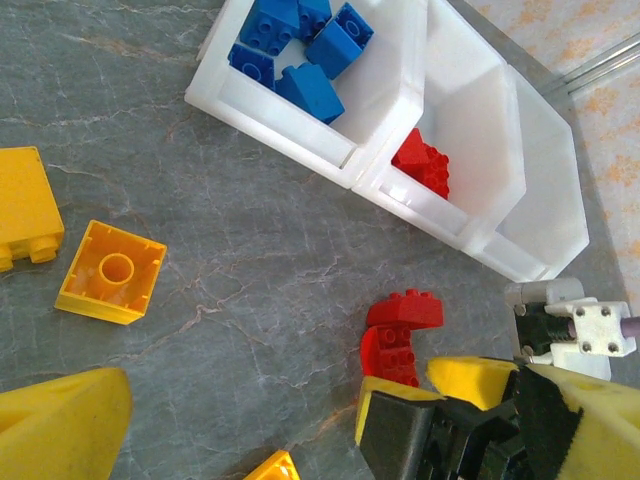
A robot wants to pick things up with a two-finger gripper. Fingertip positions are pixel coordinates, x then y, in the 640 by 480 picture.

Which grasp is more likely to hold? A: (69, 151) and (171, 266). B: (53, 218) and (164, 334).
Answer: B

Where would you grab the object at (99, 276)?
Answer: [[12, 309], [177, 255]]

